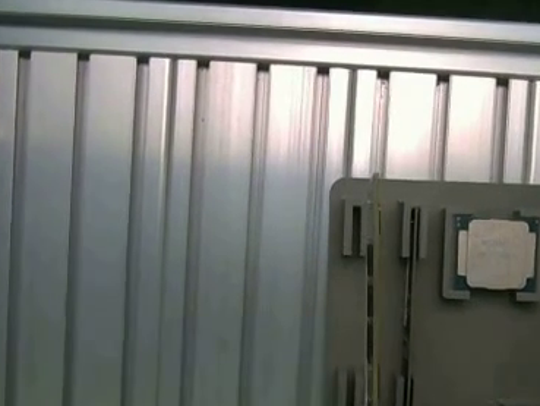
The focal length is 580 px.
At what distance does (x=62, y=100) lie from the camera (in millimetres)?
404

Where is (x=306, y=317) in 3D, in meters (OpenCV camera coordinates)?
(0.024, 0.076, 0.377)

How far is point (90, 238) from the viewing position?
0.396 m

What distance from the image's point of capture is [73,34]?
0.406 meters

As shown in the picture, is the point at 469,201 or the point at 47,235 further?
the point at 47,235

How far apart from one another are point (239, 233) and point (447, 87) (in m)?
0.169

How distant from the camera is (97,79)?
403 mm

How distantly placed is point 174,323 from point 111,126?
0.449ft

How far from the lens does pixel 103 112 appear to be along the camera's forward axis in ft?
1.315

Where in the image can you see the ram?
(375,320)

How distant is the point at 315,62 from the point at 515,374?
0.244 meters

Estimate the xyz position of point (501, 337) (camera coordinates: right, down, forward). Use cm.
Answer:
(15.0, 8.7, 35.6)

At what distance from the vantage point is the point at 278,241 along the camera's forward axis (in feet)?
1.255

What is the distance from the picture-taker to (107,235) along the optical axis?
1.295ft

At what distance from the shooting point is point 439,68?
0.380 metres

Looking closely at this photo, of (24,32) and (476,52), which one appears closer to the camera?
(476,52)

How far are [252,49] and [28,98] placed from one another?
0.153 meters

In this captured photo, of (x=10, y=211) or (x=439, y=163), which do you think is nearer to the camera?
(x=439, y=163)
